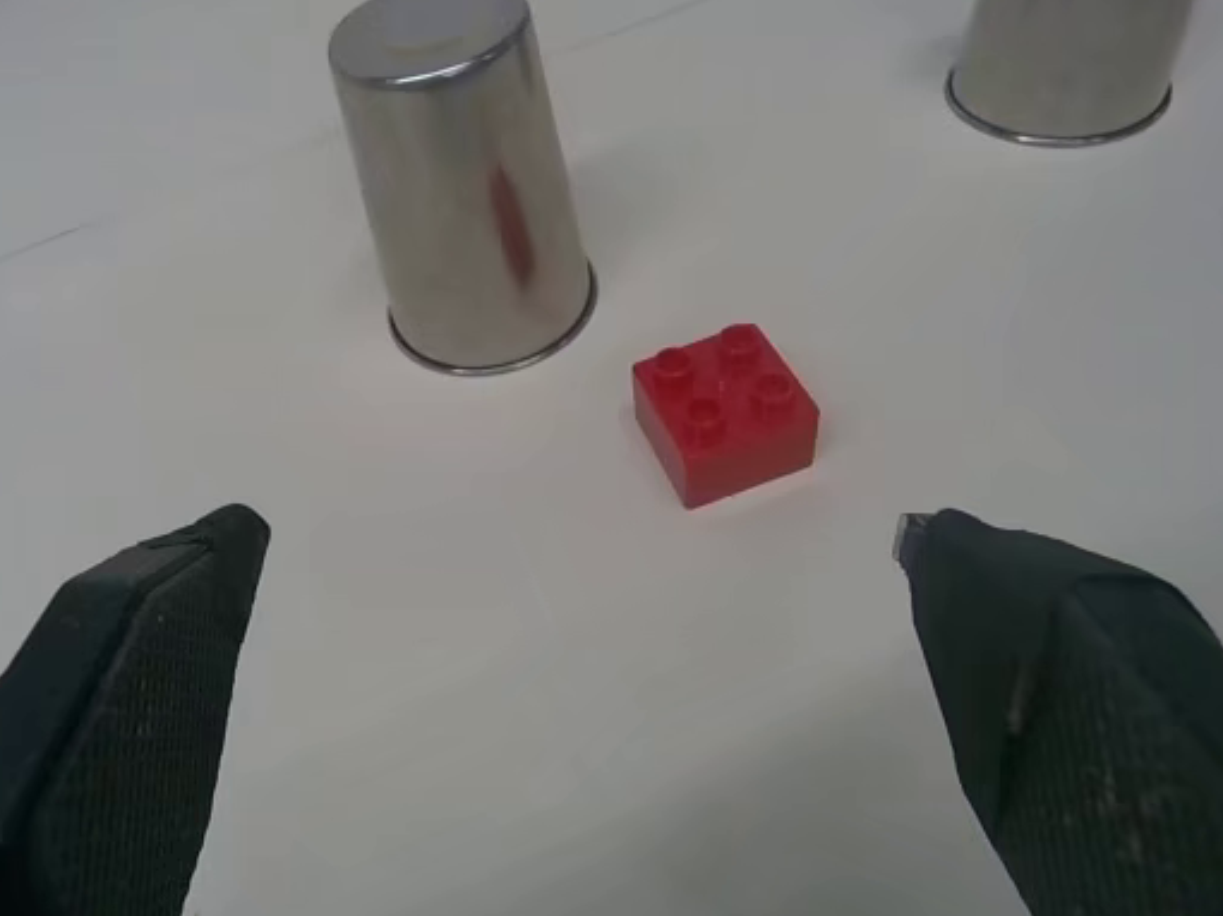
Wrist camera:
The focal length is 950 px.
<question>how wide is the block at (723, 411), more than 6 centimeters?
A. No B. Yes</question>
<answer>A</answer>
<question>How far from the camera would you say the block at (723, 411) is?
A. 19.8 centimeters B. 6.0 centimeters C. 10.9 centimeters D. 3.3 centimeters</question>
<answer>A</answer>
